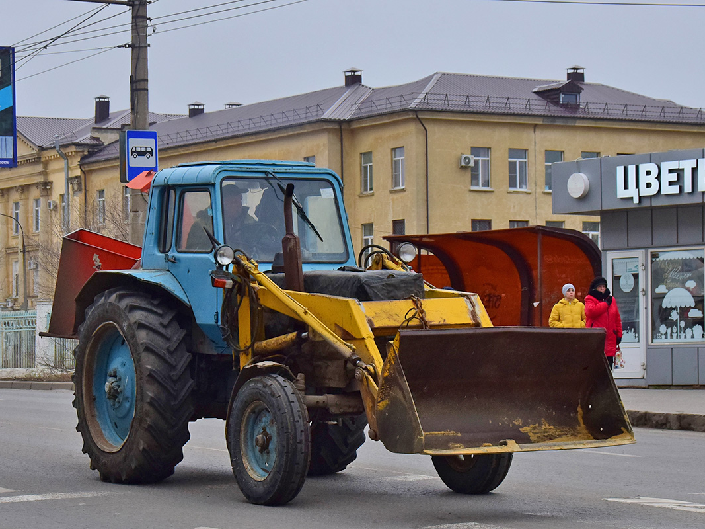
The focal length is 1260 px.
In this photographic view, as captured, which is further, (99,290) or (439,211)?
(439,211)

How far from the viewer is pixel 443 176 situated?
55.5 meters

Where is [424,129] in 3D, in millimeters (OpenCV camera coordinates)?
(3152, -5884, 54945)

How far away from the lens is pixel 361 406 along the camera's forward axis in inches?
340

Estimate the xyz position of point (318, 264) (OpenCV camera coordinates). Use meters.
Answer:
(-0.28, 0.00, 10.17)

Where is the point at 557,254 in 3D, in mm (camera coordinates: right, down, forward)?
(3605, -169, 22102)

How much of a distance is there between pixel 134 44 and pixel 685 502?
42.7ft

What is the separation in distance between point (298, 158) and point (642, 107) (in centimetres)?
1674

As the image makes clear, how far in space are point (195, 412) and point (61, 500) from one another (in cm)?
131

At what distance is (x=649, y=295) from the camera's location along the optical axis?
22872 mm

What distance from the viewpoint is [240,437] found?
28.9ft

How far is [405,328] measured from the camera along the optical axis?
8751mm

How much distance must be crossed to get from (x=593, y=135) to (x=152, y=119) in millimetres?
29179

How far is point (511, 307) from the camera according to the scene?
71.1 feet

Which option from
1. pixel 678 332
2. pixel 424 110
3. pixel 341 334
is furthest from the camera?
pixel 424 110

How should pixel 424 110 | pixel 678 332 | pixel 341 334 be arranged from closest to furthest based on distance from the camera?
1. pixel 341 334
2. pixel 678 332
3. pixel 424 110

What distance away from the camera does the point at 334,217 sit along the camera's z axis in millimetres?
10468

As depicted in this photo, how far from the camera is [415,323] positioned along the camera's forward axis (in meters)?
8.81

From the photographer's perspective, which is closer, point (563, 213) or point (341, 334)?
point (341, 334)

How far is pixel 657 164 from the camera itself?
2242 cm

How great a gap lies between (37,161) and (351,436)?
6715cm

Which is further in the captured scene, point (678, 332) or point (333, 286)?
point (678, 332)

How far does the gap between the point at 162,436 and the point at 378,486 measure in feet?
5.76
